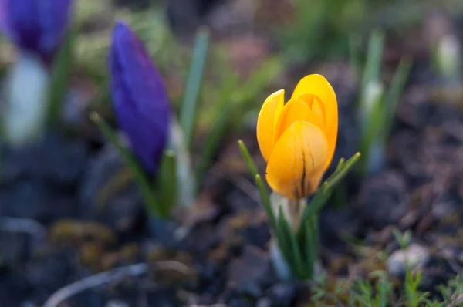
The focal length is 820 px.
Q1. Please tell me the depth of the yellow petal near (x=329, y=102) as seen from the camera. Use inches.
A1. 8.2 inches.

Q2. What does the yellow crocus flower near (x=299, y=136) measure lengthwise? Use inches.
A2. 1.2 inches.

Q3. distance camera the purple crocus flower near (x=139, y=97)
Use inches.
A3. 10.3 inches.

